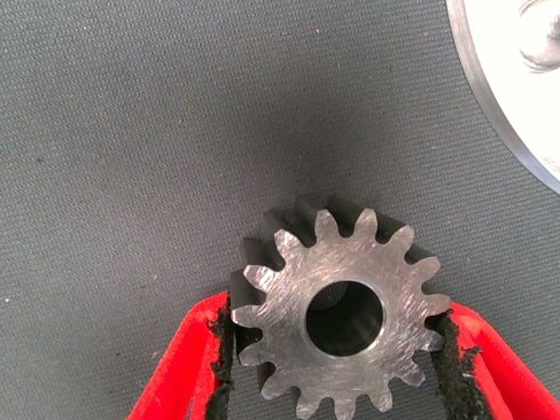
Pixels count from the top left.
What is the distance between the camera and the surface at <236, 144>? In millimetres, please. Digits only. 100
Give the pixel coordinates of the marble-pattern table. not visible
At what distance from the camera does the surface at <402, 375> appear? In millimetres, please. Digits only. 89
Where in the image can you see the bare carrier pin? no bare carrier pin visible
